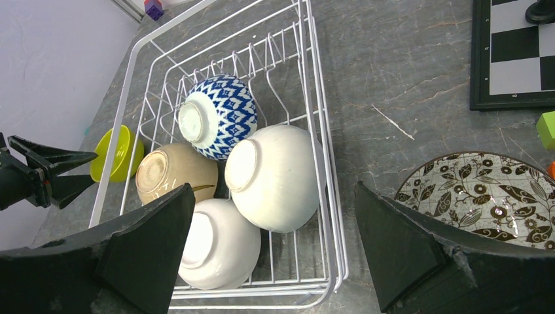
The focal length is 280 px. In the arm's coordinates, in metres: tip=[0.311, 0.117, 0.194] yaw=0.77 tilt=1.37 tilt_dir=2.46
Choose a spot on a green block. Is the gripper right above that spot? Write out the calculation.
Green block: at (546, 123)
Going straight down, the gripper lands at: (334, 227)
Gap right in the picture ~ 0.171 m
Gap up in the picture ~ 0.078 m
Picture right, in the arm's axes = (cos(yaw), sin(yaw)) = (cos(0.77), sin(0.77)) = (0.718, 0.696)
Picture up, in the arm's axes = (-sin(yaw), cos(yaw)) = (-0.696, 0.718)
Move = gap right * picture right + gap up * picture up = 0.171 * (0.718, 0.696) + 0.078 * (-0.696, 0.718) = (0.068, 0.175) m
Goal = tip + move = (0.311, 0.117) + (0.068, 0.175) = (0.379, 0.292) m
Distance to move = sqrt(0.068**2 + 0.175**2) = 0.188 m
Lined up (within 0.02 m)? 0.188 >= 0.02, so no
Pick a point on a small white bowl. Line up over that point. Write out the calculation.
Small white bowl: at (270, 167)
Going straight down, the gripper lands at: (334, 227)
Gap right in the picture ~ -0.050 m
Gap up in the picture ~ 0.057 m
Picture right, in the arm's axes = (cos(yaw), sin(yaw)) = (cos(0.77), sin(0.77)) = (0.718, 0.696)
Picture up, in the arm's axes = (-sin(yaw), cos(yaw)) = (-0.696, 0.718)
Move = gap right * picture right + gap up * picture up = -0.050 * (0.718, 0.696) + 0.057 * (-0.696, 0.718) = (-0.076, 0.006) m
Goal = tip + move = (0.311, 0.117) + (-0.076, 0.006) = (0.235, 0.123) m
Distance to move = sqrt((-0.076)**2 + 0.006**2) = 0.076 m
Lined up before the move (within 0.02 m)? 0.076 >= 0.02, so no
